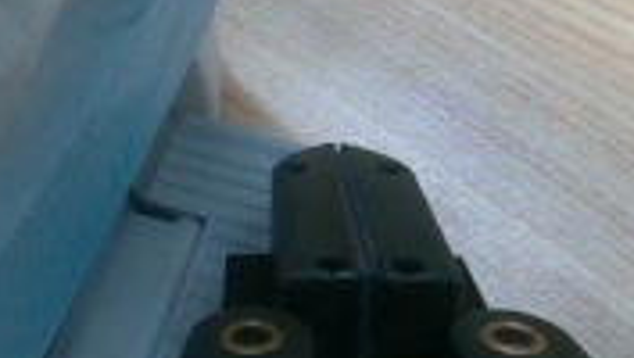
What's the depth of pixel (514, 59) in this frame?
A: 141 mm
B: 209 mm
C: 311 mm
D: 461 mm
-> A
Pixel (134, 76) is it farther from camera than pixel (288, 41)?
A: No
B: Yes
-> A
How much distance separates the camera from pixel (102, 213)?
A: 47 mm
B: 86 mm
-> B
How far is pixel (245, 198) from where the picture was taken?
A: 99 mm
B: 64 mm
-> A
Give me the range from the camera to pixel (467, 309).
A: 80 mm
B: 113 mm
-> A
